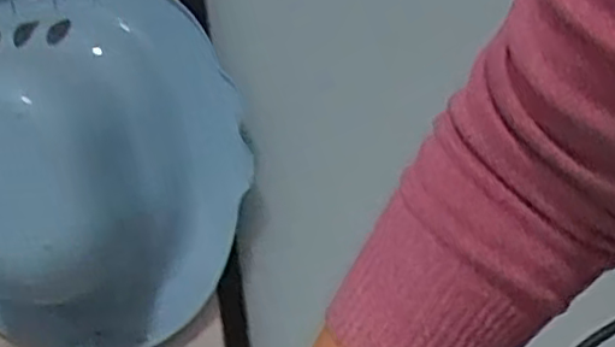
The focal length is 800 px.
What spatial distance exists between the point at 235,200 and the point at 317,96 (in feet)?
0.45

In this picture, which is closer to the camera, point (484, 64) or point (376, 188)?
point (484, 64)

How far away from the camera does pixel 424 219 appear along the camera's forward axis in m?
0.32

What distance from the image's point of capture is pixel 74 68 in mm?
753

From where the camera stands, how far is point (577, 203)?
30.0 centimetres

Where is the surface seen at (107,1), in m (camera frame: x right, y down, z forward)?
(-0.184, -0.158, 0.734)

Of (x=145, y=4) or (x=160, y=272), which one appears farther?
(x=160, y=272)

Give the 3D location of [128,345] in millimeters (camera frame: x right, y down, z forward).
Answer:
(-193, 185, 862)

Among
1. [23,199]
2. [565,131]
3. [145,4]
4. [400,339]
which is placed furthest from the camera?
[23,199]

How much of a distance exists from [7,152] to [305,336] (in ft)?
1.38

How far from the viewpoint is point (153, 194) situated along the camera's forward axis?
812mm

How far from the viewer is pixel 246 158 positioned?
0.80m

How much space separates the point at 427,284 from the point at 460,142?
0.189ft

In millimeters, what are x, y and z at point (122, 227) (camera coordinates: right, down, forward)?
(-192, 56, 829)

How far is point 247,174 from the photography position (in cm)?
81.8

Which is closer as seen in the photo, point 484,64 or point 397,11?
point 484,64

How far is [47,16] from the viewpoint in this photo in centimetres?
74.7

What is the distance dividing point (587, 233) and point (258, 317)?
666 mm

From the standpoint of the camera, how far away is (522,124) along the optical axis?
297mm

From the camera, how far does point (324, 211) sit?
3.044ft

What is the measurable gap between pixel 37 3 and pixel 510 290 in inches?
22.47

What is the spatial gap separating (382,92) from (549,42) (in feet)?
1.81

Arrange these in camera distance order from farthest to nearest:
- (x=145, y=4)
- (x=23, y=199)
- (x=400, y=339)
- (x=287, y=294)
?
1. (x=287, y=294)
2. (x=23, y=199)
3. (x=145, y=4)
4. (x=400, y=339)
